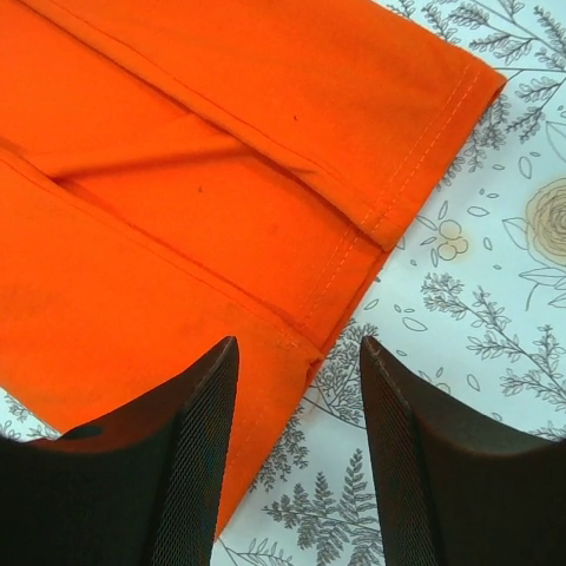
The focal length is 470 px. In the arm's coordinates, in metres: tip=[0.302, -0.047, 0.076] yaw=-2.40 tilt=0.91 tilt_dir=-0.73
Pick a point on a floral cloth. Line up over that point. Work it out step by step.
Floral cloth: at (526, 294)
Going straight down, the gripper lands at: (317, 334)
Gap right in the picture ≈ 0.092 m
Gap up in the picture ≈ 0.019 m
Picture right, in the arm's axes = (cos(yaw), sin(yaw)) = (cos(-2.40), sin(-2.40)) = (-0.737, -0.675)
Picture up, in the arm's axes = (-sin(yaw), cos(yaw)) = (0.675, -0.737)
Move = gap right · picture right + gap up · picture up = 0.092 · (-0.737, -0.675) + 0.019 · (0.675, -0.737) = (-0.055, -0.076) m
Goal = tip + move = (0.302, -0.047) + (-0.055, -0.076) = (0.247, -0.123) m
Length of the move = √((-0.055)² + (-0.076)²) = 0.094 m
Lined up already (within 0.02 m)? 0.094 ≥ 0.02, so no
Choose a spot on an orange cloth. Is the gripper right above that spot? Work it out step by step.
Orange cloth: at (162, 177)
Going straight down, the gripper lands at: (317, 334)
Gap right in the picture ≈ -0.075 m
Gap up in the picture ≈ 0.075 m
Picture right, in the arm's axes = (cos(yaw), sin(yaw)) = (cos(-2.40), sin(-2.40)) = (-0.737, -0.675)
Picture up, in the arm's axes = (-sin(yaw), cos(yaw)) = (0.675, -0.737)
Move = gap right · picture right + gap up · picture up = -0.075 · (-0.737, -0.675) + 0.075 · (0.675, -0.737) = (0.106, -0.005) m
Goal = tip + move = (0.302, -0.047) + (0.106, -0.005) = (0.408, -0.052) m
Length of the move = √(0.106² + (-0.005)²) = 0.106 m
Lined up (within 0.02 m)? 0.106 ≥ 0.02, so no
